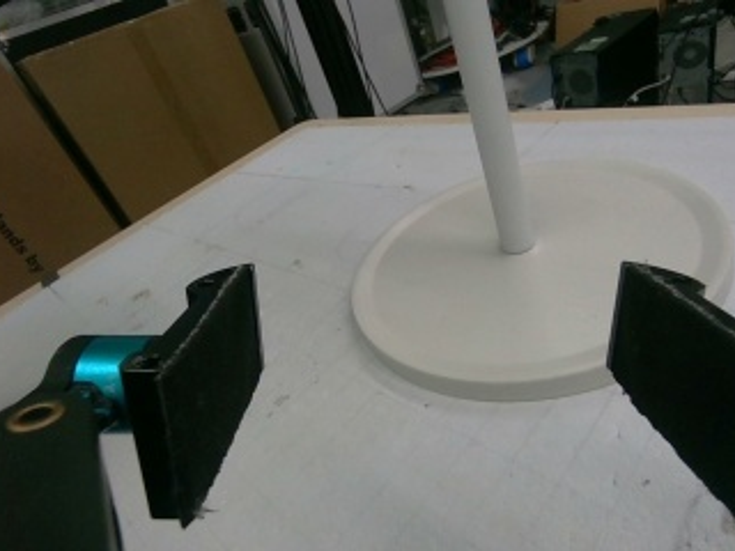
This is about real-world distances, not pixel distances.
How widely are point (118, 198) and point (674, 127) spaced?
1952 mm

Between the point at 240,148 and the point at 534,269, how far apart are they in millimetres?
2060

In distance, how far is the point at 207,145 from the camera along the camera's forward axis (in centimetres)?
206.3

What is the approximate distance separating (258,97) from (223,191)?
5.554ft

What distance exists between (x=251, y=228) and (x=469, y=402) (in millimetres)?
321

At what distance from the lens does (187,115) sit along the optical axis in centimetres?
198.6

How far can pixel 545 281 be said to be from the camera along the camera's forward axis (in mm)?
255

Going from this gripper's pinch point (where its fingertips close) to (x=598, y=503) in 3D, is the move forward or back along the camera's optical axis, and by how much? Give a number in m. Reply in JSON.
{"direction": "forward", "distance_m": 0.057}

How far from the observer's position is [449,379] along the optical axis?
0.744 feet

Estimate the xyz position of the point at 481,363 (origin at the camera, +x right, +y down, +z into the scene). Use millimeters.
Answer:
(52, 40, 225)

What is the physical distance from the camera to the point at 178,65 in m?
1.923

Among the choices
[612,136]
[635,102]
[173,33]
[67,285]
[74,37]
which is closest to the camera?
[612,136]

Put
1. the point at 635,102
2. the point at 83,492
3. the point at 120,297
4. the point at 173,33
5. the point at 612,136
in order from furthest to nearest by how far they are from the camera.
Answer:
the point at 173,33, the point at 635,102, the point at 120,297, the point at 612,136, the point at 83,492

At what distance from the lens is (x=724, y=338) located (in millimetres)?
69

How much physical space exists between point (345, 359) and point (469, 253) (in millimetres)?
97

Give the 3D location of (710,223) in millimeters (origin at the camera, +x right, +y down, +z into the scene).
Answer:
(173, -26, 244)

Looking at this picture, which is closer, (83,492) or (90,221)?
(83,492)

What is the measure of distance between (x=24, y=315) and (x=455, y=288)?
0.453 metres

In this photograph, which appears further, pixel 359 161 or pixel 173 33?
pixel 173 33

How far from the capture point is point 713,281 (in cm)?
21.4

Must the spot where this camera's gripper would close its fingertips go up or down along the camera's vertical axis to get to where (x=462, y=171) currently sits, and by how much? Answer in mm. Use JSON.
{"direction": "up", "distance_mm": 96}

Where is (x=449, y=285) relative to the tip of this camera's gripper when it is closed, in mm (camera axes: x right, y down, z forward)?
(34, -1, 168)

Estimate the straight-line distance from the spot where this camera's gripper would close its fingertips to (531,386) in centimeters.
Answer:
11.9

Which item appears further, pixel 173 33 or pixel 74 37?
pixel 173 33

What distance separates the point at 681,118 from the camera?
1.200 feet

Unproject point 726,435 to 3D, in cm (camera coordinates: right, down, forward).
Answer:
(5.2, 2.3, 6.9)

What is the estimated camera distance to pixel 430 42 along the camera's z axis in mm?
2991
